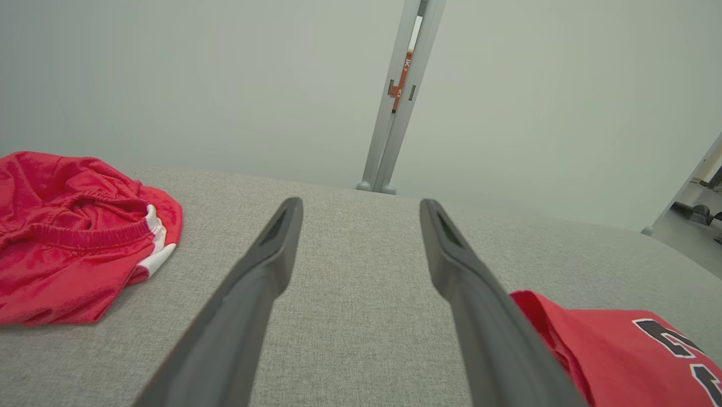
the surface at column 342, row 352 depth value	0.219 m.
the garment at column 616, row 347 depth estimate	0.224 m.
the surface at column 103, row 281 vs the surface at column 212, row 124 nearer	The surface at column 103, row 281.
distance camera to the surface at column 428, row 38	0.615 m.
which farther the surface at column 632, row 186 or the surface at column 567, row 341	The surface at column 632, row 186.
